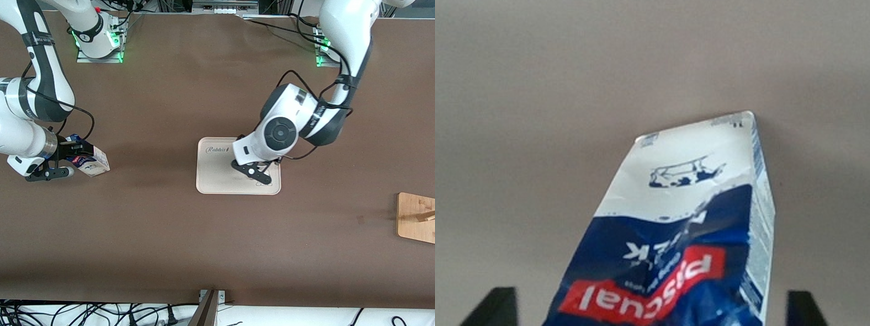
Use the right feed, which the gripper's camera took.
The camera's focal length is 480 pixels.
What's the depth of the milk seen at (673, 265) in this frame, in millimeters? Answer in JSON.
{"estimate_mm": 156}

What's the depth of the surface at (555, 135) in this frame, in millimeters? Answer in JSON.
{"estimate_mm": 312}

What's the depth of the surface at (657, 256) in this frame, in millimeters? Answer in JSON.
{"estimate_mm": 166}

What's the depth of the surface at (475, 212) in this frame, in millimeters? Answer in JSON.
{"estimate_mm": 345}

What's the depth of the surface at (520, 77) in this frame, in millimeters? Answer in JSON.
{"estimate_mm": 301}

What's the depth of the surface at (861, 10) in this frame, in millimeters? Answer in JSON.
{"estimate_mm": 251}

